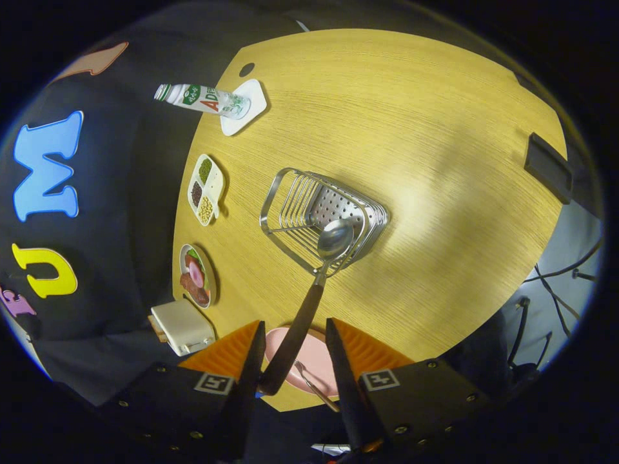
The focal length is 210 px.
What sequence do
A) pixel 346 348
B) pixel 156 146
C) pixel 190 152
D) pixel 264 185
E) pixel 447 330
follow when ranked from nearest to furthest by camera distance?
pixel 346 348, pixel 447 330, pixel 264 185, pixel 156 146, pixel 190 152

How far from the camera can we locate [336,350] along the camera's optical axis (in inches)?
3.92

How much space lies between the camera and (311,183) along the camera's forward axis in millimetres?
287

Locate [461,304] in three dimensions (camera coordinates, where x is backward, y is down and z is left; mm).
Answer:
(-182, 91, -176)

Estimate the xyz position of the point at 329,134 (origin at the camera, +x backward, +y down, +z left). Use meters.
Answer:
(-0.279, -0.164, -0.031)

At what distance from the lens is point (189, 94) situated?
25.2 centimetres

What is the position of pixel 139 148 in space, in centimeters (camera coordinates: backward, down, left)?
(-38.4, -26.7, 44.5)

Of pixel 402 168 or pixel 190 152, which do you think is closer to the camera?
pixel 402 168

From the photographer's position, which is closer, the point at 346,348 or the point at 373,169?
the point at 346,348

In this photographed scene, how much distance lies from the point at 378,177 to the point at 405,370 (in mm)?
231

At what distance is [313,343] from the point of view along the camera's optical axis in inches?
11.92

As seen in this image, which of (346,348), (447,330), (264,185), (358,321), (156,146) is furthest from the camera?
(156,146)

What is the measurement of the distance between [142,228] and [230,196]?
1.234 feet

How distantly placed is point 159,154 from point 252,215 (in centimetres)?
38.7

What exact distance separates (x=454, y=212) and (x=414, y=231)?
0.054 m

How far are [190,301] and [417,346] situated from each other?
68.7cm

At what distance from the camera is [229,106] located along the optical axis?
33.4 centimetres

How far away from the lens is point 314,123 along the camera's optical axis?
11.49 inches

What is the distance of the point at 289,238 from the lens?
328 millimetres

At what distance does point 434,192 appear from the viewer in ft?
0.664

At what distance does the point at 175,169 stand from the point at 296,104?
0.441 metres

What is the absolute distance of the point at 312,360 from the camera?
1.019ft

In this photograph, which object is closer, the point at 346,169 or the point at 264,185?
the point at 346,169
